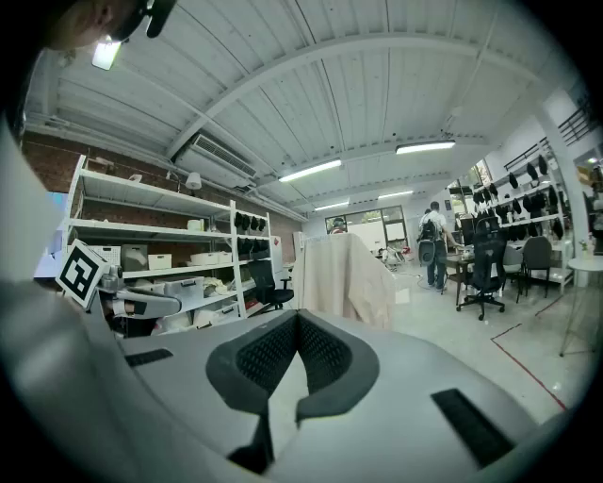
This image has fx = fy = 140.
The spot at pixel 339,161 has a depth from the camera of 8ft.
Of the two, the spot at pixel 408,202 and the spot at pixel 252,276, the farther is the spot at pixel 408,202.
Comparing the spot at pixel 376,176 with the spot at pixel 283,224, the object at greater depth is the spot at pixel 283,224.
